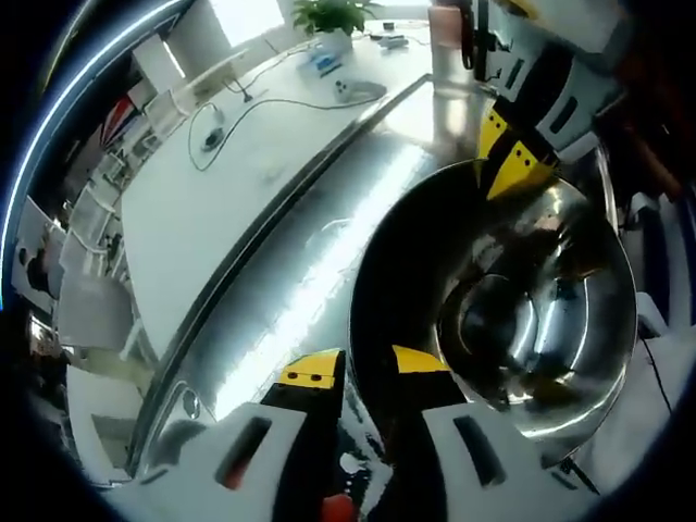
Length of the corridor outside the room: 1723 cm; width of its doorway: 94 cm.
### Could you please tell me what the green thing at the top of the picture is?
It is a leafy potted plant.

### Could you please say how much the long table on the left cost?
Sorry, the photo can't tell me its price.

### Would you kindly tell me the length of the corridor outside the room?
1723 cm.

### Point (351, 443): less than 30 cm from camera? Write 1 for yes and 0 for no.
1

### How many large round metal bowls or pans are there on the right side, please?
Just one.

